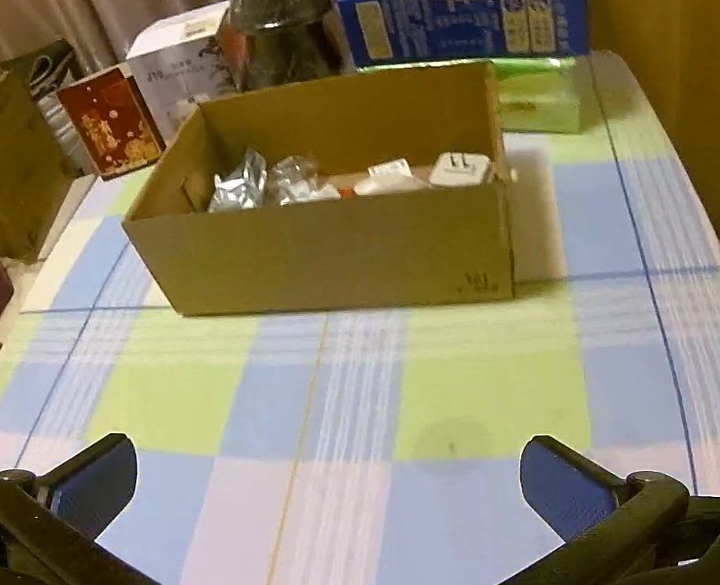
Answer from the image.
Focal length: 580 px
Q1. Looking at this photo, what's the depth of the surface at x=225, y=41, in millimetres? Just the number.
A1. 666

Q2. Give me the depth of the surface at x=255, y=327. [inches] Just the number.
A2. 21.7

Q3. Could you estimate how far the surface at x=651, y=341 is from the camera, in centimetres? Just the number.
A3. 44.2

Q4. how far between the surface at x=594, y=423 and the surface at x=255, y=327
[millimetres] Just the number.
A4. 317

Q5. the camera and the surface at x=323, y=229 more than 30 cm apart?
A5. Yep

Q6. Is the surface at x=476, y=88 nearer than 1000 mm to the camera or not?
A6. Yep

